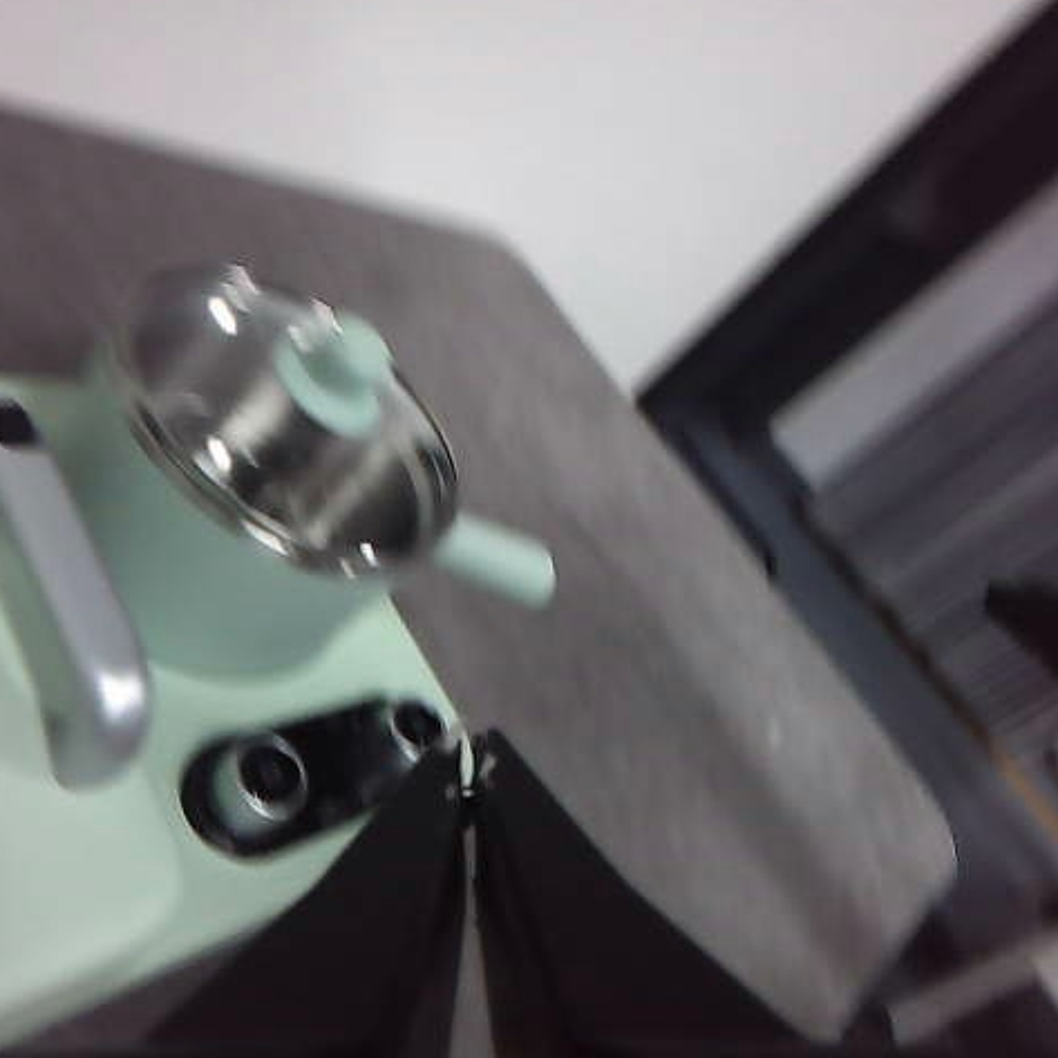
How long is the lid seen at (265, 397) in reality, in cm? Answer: 14.9 centimeters
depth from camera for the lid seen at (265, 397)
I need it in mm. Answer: 411 millimeters
